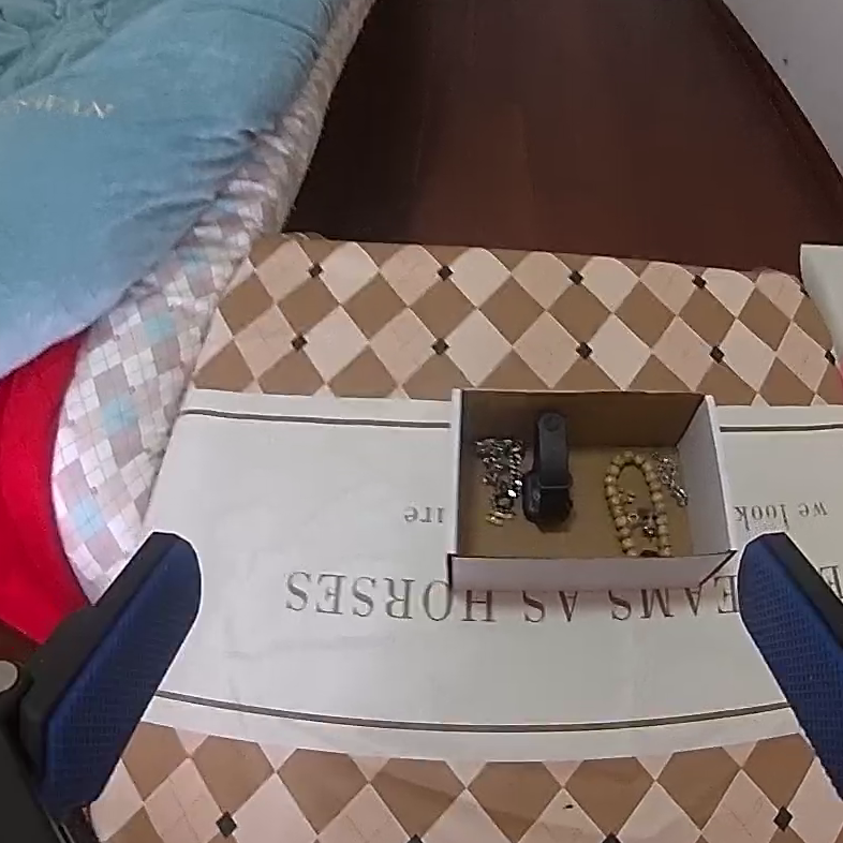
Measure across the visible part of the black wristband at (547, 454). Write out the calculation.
True size ~ 8.5 cm
Edges: (547, 410), (547, 530)
Size in the image = 530 - 410 = 120 px
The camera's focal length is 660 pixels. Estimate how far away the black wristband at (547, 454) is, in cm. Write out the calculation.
Distance = focal length * true size / size in the image = 660 * 8.5 / 120 = 46.8 cm
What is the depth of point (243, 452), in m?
0.487
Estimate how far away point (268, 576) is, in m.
0.427
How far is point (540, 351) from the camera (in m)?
0.548
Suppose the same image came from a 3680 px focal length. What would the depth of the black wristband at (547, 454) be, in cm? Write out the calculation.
Distance = focal length * true size / size in the image = 3680 * 8.5 / 120 = 260.7 cm
